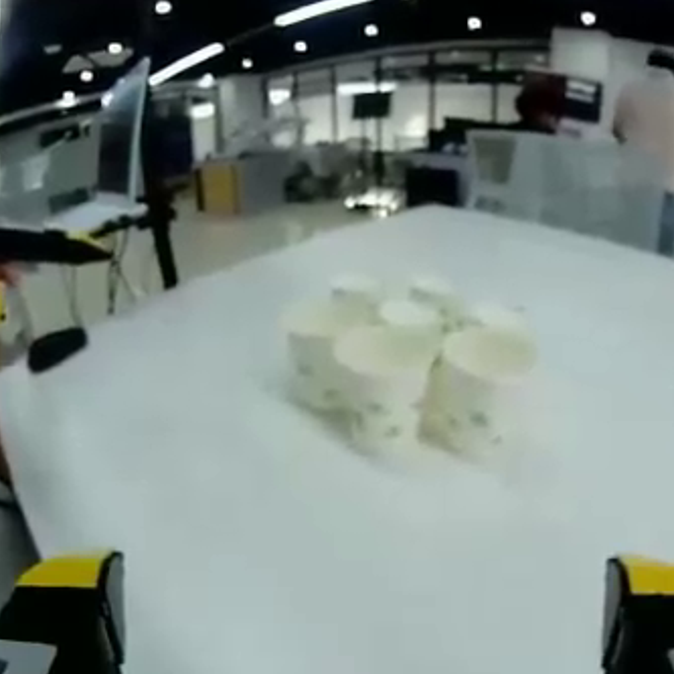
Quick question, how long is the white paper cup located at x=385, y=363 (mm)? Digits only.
98

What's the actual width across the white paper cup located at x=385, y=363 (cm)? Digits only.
5.8

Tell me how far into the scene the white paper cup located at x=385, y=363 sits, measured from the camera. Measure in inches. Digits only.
11.6

